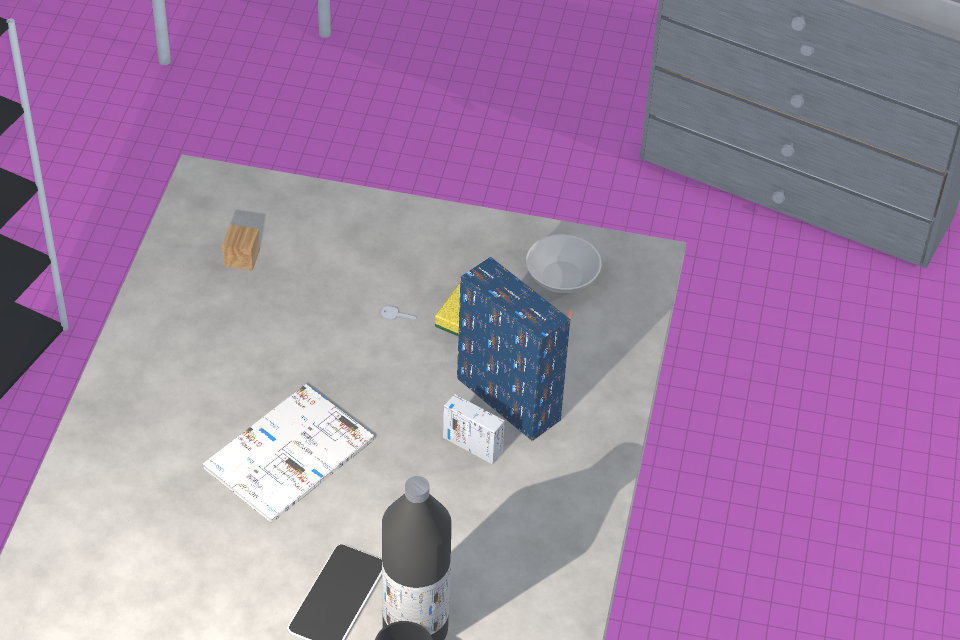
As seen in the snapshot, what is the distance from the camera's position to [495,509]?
9.551 feet

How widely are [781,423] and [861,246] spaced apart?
54.1 cm

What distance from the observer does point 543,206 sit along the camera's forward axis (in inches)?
177.70

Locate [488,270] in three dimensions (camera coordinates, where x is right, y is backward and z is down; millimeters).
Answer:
(12, -2912, -69)

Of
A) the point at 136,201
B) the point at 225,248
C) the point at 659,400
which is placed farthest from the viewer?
the point at 136,201

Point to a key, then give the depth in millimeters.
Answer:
(394, 313), 3147 millimeters

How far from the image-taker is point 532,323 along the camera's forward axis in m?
2.848

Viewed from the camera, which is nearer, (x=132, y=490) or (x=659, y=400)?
(x=132, y=490)

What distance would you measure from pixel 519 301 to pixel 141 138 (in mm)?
1958

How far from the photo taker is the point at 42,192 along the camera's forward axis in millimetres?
3940

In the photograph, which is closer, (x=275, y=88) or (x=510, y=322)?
(x=510, y=322)

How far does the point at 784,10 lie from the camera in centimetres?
399.9

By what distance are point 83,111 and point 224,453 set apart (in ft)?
6.290

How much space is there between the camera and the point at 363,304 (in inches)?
124.47

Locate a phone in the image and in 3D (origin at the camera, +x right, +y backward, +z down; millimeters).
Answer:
(337, 595), at (-192, -2797, 371)

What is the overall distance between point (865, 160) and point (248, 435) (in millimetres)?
1803

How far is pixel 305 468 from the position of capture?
2.936 meters

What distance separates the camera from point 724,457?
406.7cm

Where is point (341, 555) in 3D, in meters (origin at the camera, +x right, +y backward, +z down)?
(-0.190, -2.841, 0.322)
